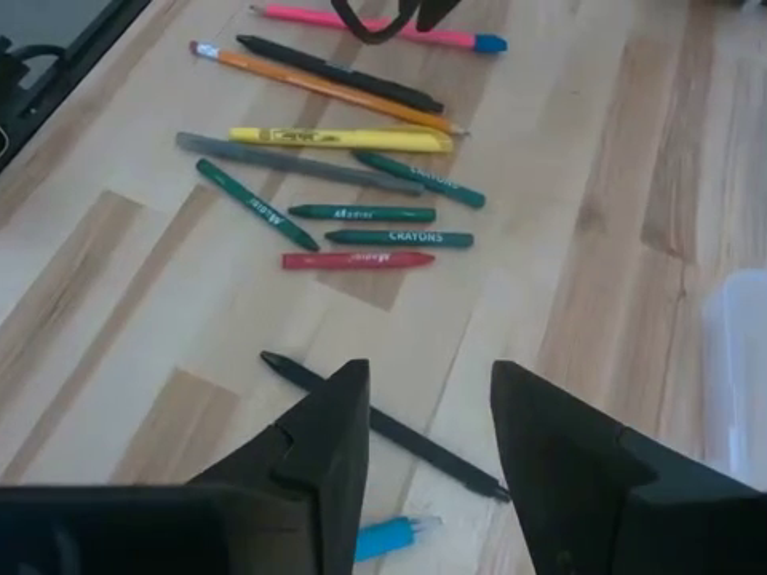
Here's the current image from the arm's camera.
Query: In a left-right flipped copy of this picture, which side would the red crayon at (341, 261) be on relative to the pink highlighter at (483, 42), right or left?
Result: Right
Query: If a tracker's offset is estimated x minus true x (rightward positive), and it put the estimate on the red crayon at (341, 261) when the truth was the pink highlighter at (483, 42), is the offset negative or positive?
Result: Negative
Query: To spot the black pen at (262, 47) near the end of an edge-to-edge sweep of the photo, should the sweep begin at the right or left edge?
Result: Right
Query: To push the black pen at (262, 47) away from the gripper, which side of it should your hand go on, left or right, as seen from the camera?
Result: Right
